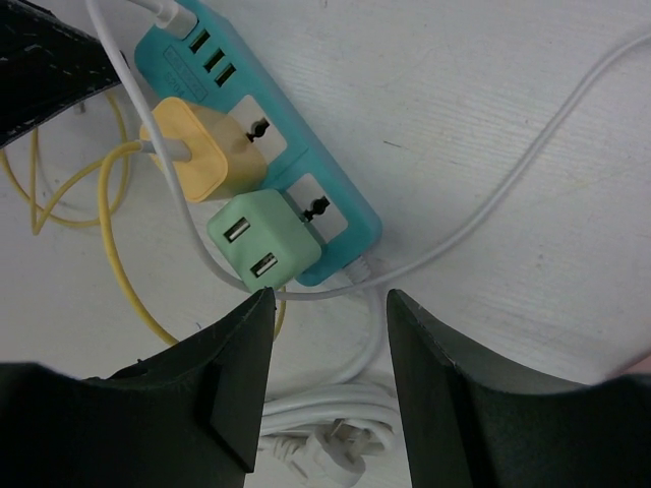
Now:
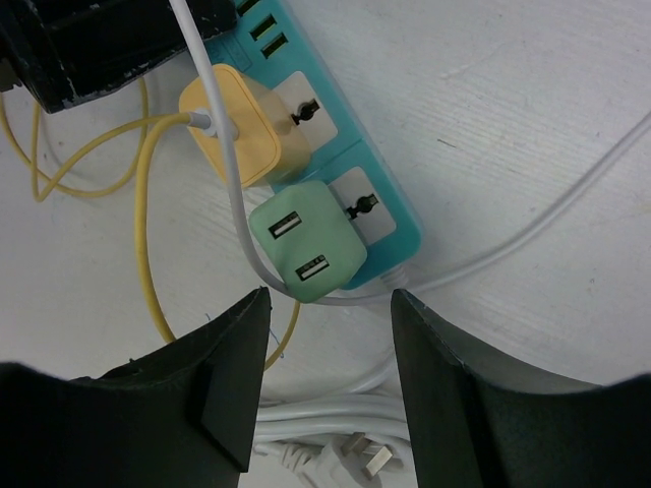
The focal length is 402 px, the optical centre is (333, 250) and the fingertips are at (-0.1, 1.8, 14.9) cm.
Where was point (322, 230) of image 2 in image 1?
[270, 232]
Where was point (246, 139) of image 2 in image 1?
[198, 159]
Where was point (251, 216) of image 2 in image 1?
[209, 224]
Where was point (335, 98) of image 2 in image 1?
[282, 114]
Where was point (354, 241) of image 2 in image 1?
[307, 240]
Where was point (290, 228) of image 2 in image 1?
[242, 232]
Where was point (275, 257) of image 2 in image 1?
[231, 259]
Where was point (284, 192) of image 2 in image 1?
[234, 201]
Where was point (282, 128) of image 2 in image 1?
[238, 146]
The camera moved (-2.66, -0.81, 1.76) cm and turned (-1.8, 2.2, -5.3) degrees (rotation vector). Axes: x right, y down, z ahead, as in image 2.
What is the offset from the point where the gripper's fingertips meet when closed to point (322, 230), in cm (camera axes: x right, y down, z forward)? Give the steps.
In image 1: (270, 232)
Lens distortion: small
With the camera's turn undone = (270, 232) rotated by (1.8, -2.2, 5.3) degrees = (256, 213)
Shift in x = 256 - 322 = -66 px
Pixels from centre = 256 - 333 = -77 px
Depth = (focal length × move right - pixels from centre × move ahead) / shift = (402 × (-2.66) - (-77) × 1.76) / (-66) = (-1069.32 - (-135.52)) / (-66) = -933.8 / (-66) = 14.1 cm
Right of the camera = (x - centre x) × depth / focal length = (322 - 333) × 14.1 / 402 = -0.4 cm
Down from the camera = (y - centre y) × depth / focal length = (230 - 250) × 14.1 / 402 = -0.7 cm
From the fingertips = (right, down, depth) - fingertips = (-0.4, -0.7, 14.1) - (-0.1, 1.8, 14.9) = (-0.3, -2.5, -0.8) cm
Would the fingertips close on that exact spot? no
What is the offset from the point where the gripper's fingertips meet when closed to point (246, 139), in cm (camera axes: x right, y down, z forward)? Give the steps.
In image 1: (198, 159)
Lens distortion: small
With the camera's turn undone = (198, 159) rotated by (1.8, -2.2, 5.3) degrees = (189, 131)
Shift in x = 189 - 246 = -57 px
Pixels from centre = 189 - 333 = -144 px
Depth = (focal length × move right - pixels from centre × move ahead) / shift = (402 × (-2.66) - (-144) × 1.76) / (-57) = (-1069.32 - (-253.44)) / (-57) = -815.88 / (-57) = 14.3 cm
Right of the camera = (x - centre x) × depth / focal length = (246 - 333) × 14.3 / 402 = -3.1 cm
Down from the camera = (y - centre y) × depth / focal length = (139 - 250) × 14.3 / 402 = -3.9 cm
From the fingertips = (right, down, depth) - fingertips = (-3.1, -3.9, 14.3) - (-0.1, 1.8, 14.9) = (-3.0, -5.7, -0.6) cm
Would the fingertips close on that exact spot? no
